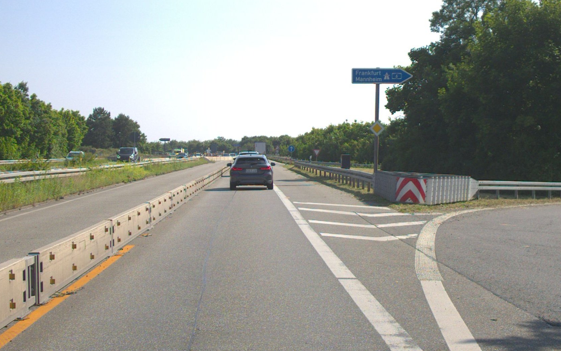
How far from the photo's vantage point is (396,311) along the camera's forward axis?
11320 mm

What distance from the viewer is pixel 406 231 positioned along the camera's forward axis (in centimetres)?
2321

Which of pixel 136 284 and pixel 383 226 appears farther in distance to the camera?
pixel 383 226

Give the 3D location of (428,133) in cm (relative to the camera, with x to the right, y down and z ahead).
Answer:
(858, -244, 6650)

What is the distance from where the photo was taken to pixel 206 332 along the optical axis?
9.80 meters

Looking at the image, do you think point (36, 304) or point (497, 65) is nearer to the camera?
point (36, 304)

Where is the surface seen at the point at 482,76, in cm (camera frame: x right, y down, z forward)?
(1034, -502, 5892)

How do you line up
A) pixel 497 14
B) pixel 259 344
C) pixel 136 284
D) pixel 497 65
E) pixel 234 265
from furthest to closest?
pixel 497 14, pixel 497 65, pixel 234 265, pixel 136 284, pixel 259 344

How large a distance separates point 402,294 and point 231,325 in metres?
2.98

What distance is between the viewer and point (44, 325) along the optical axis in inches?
407

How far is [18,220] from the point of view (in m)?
27.1

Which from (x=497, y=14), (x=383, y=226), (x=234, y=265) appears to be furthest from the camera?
(x=497, y=14)

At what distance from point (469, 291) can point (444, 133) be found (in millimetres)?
54185

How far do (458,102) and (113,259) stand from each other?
46.9 m

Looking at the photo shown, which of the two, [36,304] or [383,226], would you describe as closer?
[36,304]

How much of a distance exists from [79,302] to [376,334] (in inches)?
143

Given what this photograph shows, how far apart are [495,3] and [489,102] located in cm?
1238

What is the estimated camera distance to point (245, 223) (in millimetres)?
24969

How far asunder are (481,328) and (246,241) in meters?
9.95

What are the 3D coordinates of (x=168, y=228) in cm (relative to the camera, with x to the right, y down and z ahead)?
(-229, 108, 2352)

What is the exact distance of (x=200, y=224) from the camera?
24772 mm

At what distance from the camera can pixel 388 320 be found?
1071 centimetres

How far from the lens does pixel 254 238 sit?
20.7 m
